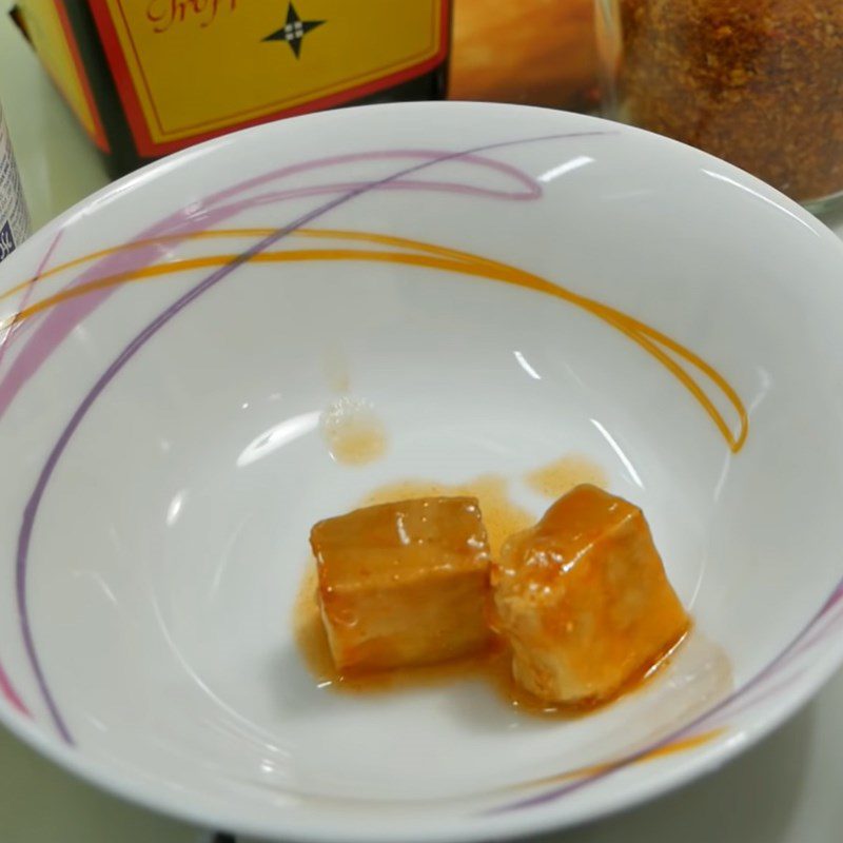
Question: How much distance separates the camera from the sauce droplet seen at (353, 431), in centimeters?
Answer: about 32.7 cm

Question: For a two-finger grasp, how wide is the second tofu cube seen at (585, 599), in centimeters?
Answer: about 2.9 cm

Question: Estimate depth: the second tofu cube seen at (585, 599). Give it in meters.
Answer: about 0.257 m

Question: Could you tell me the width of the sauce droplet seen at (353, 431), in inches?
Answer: about 0.4 in

